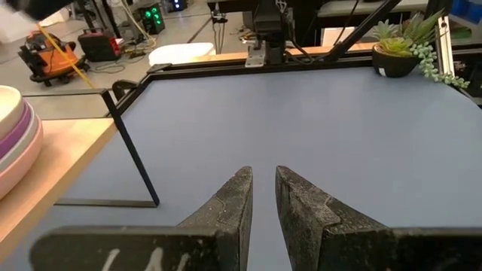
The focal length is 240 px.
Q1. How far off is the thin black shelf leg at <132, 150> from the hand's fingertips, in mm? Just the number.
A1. 230

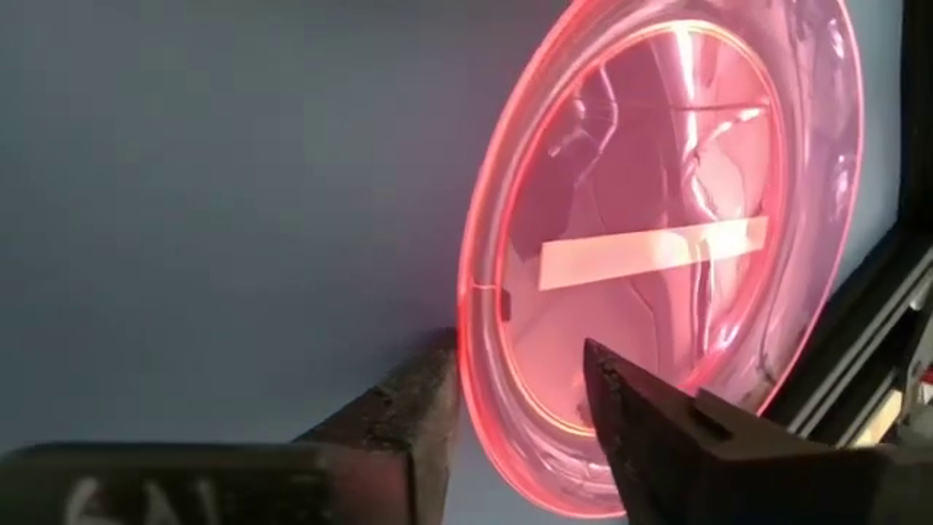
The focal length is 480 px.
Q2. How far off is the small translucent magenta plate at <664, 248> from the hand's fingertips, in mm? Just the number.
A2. 56

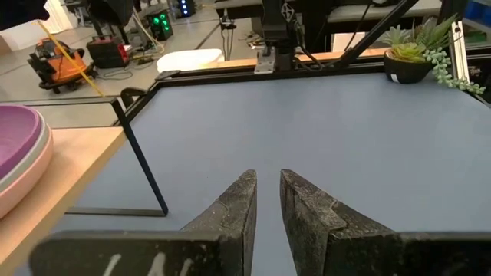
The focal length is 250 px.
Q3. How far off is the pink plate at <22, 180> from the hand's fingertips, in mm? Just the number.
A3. 185

